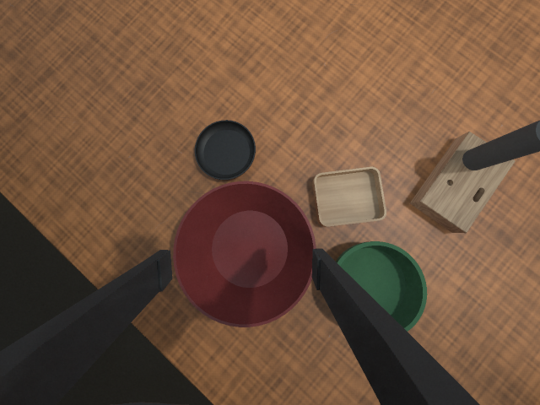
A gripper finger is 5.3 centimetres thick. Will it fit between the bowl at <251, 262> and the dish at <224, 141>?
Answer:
No.
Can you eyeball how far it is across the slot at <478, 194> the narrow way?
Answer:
0.6 centimetres.
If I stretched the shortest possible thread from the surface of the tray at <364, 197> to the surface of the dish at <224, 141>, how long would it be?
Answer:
6.4 centimetres.
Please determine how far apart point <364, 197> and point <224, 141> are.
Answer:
15.6 centimetres.
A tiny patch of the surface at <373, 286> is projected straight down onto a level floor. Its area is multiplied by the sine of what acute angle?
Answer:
90 degrees.
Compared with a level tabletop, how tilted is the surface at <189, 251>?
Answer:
62 degrees.
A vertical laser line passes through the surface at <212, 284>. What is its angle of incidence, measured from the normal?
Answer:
61 degrees.
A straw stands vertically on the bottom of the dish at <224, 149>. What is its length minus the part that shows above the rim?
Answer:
0.8 centimetres.
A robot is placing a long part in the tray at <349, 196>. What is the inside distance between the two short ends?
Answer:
6.0 centimetres.
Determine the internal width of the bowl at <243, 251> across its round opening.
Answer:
11.5 centimetres.
